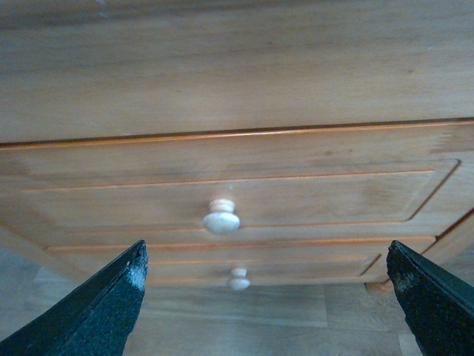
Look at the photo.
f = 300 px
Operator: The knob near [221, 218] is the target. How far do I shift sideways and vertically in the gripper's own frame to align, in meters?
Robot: 0.018 meters to the left / 0.047 meters down
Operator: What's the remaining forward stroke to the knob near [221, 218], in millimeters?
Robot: Roughly 79 millimeters
